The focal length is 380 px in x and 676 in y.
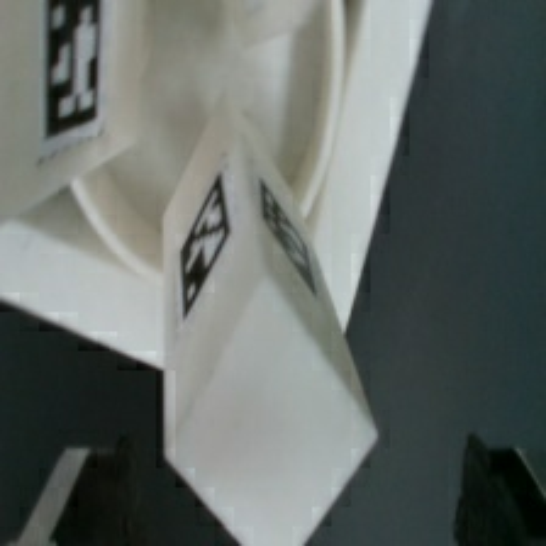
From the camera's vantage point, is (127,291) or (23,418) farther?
(23,418)

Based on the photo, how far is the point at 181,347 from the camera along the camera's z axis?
0.322 feet

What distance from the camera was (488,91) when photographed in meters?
0.16

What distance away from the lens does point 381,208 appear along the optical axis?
17.3 cm

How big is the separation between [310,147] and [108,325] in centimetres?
8.6

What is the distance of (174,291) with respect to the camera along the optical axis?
0.369 ft

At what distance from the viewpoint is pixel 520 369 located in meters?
0.20

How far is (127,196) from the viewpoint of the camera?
0.506 ft

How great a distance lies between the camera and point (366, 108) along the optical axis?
0.13 meters

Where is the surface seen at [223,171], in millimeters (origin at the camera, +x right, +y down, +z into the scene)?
(-16, -16, 111)

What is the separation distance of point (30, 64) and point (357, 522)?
0.20 meters

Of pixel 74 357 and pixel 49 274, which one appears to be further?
pixel 74 357

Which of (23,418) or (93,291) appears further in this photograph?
(23,418)

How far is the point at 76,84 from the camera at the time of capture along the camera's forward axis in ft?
0.32

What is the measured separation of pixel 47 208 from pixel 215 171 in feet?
0.24

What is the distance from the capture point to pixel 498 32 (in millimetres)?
158

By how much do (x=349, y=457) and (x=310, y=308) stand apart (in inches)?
0.84

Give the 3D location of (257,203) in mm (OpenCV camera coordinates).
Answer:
(-5, -9, 97)

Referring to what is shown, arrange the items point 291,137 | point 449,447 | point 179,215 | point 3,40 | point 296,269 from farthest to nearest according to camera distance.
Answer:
point 449,447 > point 291,137 > point 179,215 > point 296,269 > point 3,40

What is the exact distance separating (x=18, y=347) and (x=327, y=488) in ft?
0.53

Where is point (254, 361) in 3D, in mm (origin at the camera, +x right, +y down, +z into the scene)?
(-5, 11, 83)

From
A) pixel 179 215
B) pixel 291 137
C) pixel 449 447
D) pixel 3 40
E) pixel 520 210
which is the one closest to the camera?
pixel 3 40
